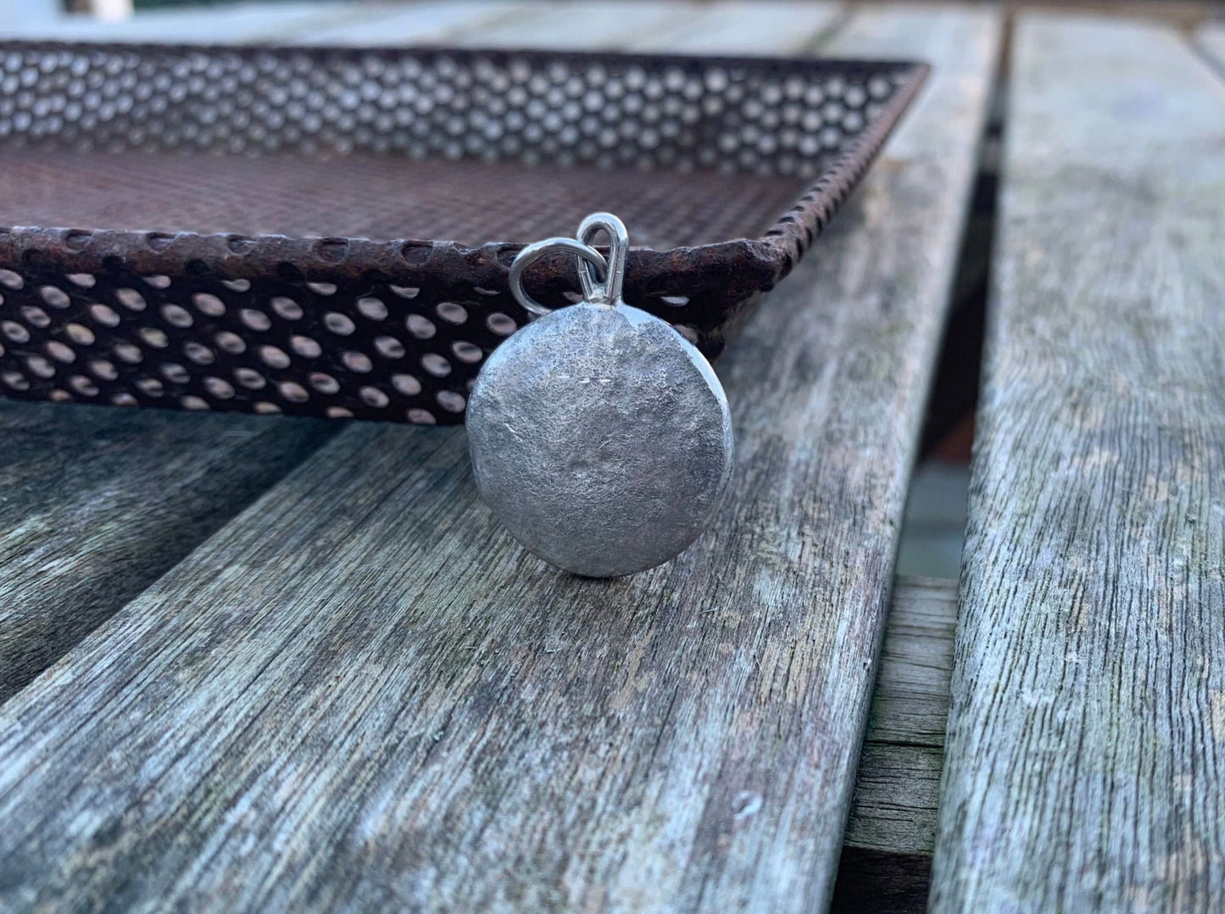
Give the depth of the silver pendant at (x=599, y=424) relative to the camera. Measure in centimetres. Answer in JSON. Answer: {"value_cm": 14.0}
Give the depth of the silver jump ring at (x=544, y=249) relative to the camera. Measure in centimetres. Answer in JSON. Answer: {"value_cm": 14.2}
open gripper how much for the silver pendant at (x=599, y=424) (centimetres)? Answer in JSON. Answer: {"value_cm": 2.1}
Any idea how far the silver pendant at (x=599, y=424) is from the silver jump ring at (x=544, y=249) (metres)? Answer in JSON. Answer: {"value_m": 0.015}
